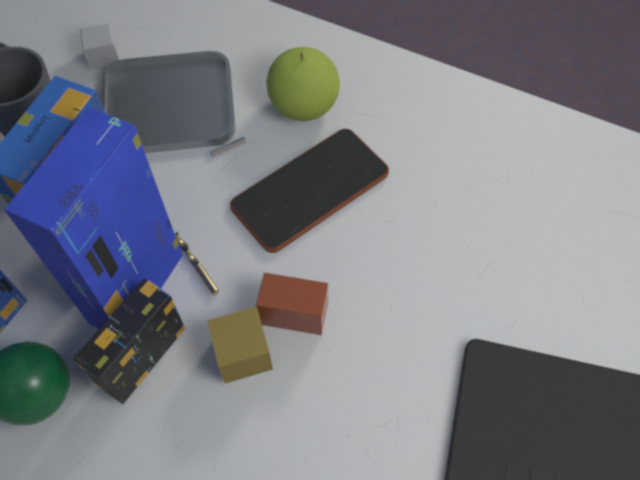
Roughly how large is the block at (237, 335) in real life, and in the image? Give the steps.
Real span ≈ 5.8 cm
Endpoints: (231, 313), (249, 376)
Span in the image = √((249 − 231)² + (376 − 313)²) = 66 px
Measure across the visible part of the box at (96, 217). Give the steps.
Real span ≈ 10.2 cm
Endpoints: (42, 259), (153, 176)
Span in the image = √((153 − 42)² + (259 − 176)²) = 139 px
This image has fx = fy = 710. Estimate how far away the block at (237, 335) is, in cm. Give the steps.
Depth = focal length × real span / span in the image = 710 × 5.8 / 66 = 62.4 cm
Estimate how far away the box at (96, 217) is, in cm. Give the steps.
Depth = focal length × real span / span in the image = 710 × 10.2 / 139 = 52.1 cm
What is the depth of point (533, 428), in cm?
57.5
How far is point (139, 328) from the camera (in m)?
0.557
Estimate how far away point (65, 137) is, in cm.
49.4
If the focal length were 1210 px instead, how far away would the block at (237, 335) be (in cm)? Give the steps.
Depth = focal length × real span / span in the image = 1210 × 5.8 / 66 = 106.3 cm
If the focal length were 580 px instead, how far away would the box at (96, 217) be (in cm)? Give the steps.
Depth = focal length × real span / span in the image = 580 × 10.2 / 139 = 42.6 cm
